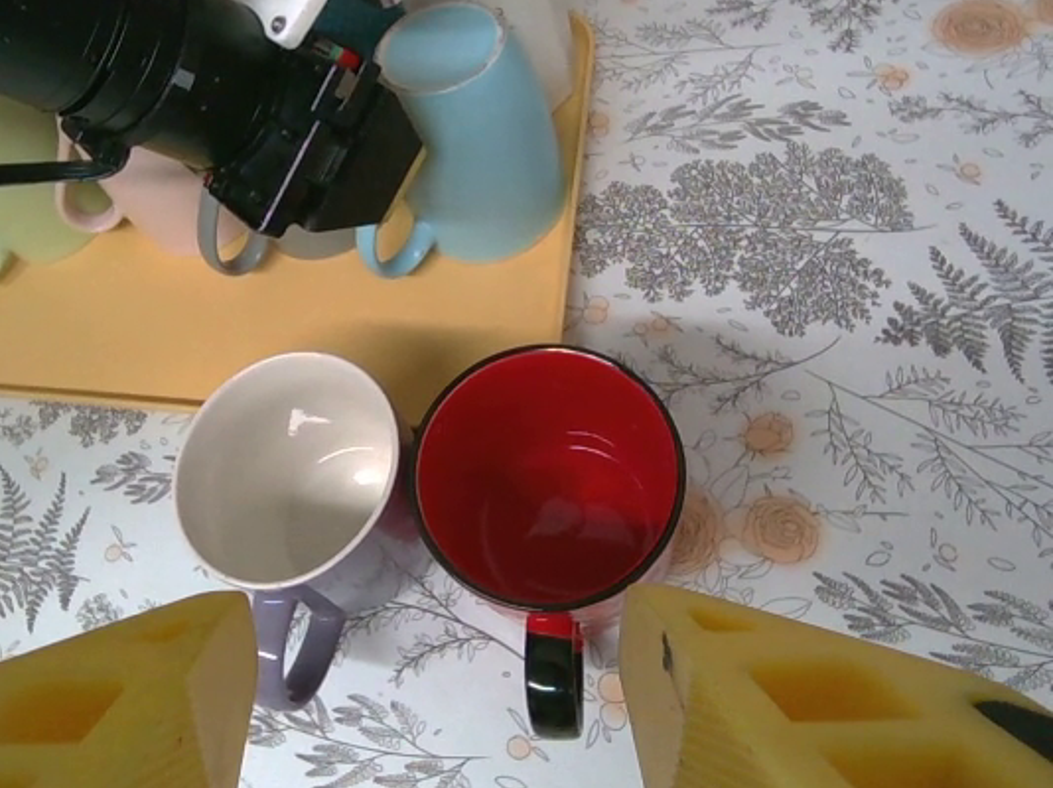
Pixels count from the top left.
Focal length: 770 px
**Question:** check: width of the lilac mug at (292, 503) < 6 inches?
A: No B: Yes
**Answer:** B

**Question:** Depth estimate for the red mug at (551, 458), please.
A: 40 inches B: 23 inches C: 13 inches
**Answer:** C

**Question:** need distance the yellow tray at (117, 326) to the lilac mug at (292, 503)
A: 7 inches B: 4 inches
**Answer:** A

